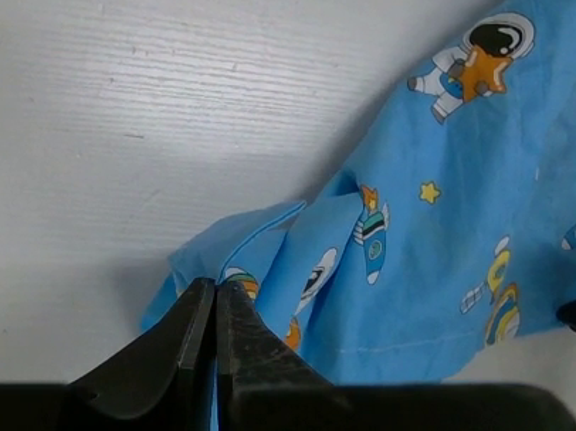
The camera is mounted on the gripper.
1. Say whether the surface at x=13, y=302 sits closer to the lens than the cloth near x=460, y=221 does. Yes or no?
Yes.
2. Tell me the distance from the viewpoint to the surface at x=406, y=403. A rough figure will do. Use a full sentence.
The range from the camera to the surface at x=406, y=403 is 34 millimeters.
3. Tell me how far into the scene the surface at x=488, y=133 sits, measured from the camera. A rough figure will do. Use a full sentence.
The camera sees the surface at x=488, y=133 at a depth of 333 millimeters.
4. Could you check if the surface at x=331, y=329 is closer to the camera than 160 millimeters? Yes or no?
No.
